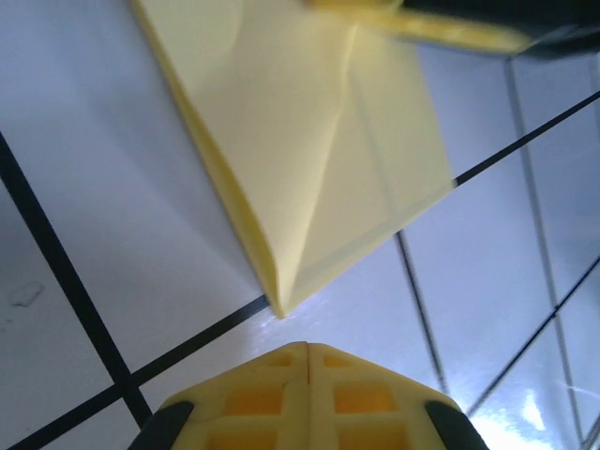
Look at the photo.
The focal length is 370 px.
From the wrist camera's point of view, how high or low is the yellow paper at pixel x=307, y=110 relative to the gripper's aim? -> Up: 2.1 inches
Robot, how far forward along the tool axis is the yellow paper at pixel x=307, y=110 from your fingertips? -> 2.0 inches
